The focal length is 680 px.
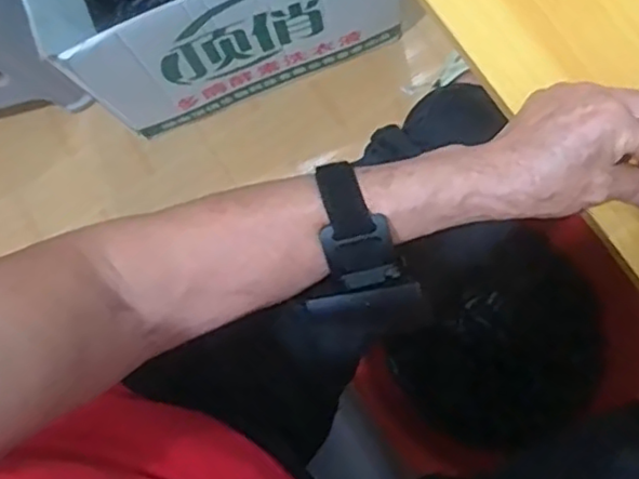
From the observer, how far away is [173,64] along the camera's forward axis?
769 mm

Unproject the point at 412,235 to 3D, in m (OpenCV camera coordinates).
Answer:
(0.051, -0.004, 0.365)

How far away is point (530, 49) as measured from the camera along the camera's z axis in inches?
15.84

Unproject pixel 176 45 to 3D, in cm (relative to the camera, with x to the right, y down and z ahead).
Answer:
(-15.4, -21.5, 73.9)

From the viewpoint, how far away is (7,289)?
296 millimetres

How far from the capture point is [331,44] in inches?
33.87

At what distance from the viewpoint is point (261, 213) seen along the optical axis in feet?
1.147

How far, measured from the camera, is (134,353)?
14.06 inches

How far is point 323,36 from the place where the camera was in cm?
83.0

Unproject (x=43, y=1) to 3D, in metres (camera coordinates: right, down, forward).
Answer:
(-0.313, -0.276, 0.777)

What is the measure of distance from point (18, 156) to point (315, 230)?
0.766 m

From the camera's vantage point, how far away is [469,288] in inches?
32.09

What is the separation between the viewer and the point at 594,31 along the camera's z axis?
0.403 metres

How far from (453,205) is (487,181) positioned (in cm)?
2.2
